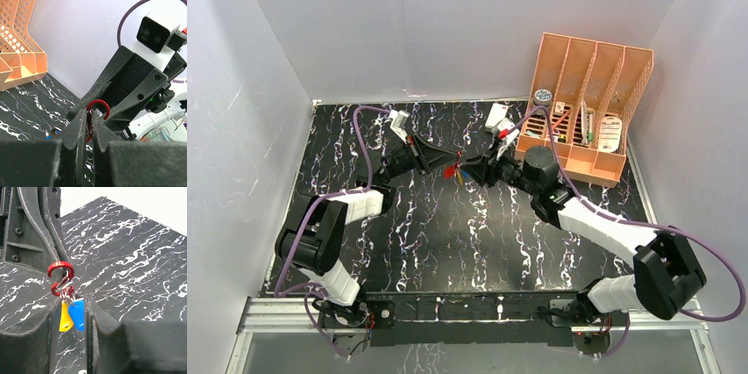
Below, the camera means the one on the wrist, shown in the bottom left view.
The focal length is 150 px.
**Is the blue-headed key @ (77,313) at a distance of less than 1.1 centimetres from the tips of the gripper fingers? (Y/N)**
N

